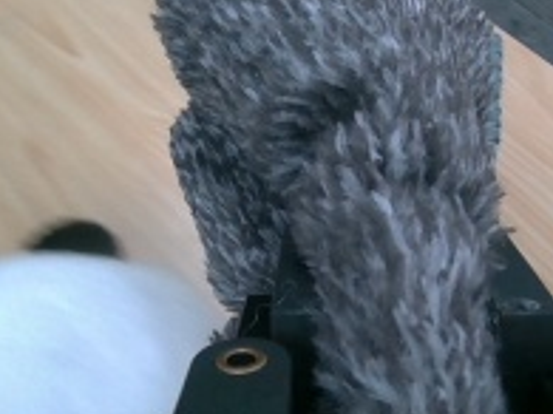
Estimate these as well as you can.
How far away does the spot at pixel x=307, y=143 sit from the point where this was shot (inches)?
3.8 inches.
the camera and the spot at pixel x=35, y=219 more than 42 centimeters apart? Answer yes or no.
No.
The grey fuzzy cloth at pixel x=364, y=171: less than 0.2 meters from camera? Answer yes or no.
Yes.
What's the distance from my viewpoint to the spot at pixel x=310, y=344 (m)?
0.079 meters.
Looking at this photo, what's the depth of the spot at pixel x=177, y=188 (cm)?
32.3 centimeters.
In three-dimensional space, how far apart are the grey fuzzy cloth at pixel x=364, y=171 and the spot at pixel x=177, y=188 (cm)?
24.6 centimeters.
